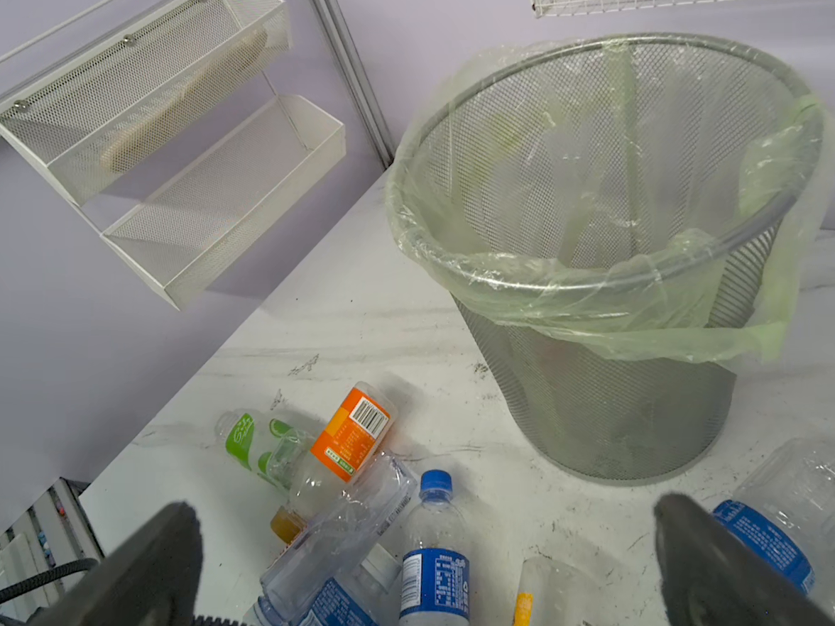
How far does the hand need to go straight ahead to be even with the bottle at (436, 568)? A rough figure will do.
173 millimeters ahead.
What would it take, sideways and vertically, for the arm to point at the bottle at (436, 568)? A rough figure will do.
Adjust 11 millimeters to the right and 293 millimeters down.
